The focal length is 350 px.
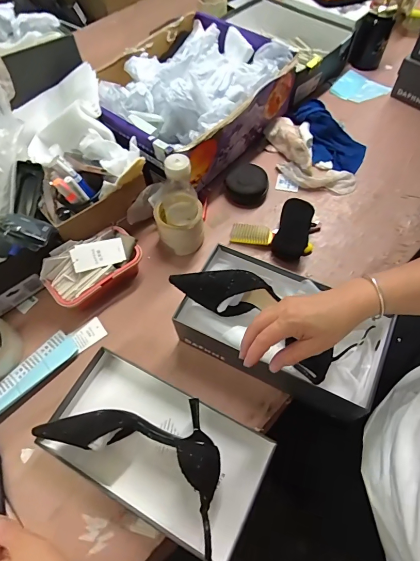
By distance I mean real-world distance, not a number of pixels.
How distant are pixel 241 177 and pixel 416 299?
43.2 cm

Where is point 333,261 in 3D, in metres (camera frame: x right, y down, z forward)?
(0.235, -0.037, 0.676)

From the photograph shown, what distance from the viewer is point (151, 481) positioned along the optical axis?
1.634ft

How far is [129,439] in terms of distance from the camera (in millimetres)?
525

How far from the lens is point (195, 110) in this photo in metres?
0.715

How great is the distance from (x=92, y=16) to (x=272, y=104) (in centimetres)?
211.4

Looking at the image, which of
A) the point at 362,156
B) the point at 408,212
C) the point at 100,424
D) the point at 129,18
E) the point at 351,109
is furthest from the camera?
the point at 129,18

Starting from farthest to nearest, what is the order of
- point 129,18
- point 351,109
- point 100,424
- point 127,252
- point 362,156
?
point 129,18
point 351,109
point 362,156
point 127,252
point 100,424

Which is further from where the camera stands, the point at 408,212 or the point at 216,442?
the point at 408,212

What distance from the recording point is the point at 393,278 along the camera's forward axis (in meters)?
0.404

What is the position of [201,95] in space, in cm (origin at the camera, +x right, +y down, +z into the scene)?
(-1.6, -35.4, 68.0)

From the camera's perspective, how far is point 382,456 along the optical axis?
43.3 cm

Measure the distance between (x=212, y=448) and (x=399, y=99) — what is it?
3.106 feet

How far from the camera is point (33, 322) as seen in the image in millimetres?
625

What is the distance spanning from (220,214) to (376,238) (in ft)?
1.028

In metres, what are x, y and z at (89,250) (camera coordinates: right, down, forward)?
(-0.209, -0.052, 0.611)

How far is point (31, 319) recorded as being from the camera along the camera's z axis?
0.628 meters

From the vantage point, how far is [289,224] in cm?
68.1

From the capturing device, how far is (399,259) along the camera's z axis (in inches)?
26.38

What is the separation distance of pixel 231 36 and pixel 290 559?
1.329 meters

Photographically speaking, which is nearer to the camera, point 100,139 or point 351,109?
point 100,139

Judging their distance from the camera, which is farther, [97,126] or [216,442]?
[97,126]

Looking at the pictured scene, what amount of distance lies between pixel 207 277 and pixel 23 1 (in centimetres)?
244.0
